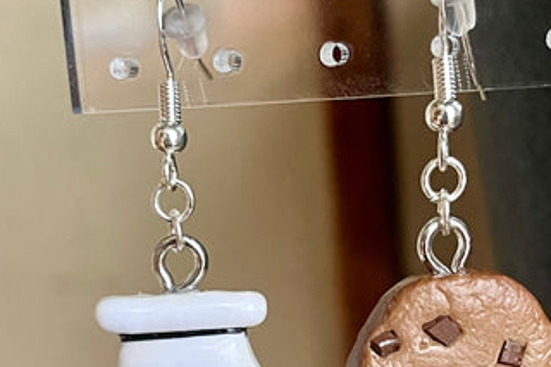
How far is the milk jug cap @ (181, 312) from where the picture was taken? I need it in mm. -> 171
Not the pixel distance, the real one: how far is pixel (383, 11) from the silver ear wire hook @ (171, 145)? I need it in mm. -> 25
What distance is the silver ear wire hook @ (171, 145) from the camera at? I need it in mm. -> 173
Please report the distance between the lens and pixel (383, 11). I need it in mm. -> 175
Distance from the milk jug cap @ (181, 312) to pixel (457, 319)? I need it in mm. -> 27
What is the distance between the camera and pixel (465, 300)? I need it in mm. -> 171
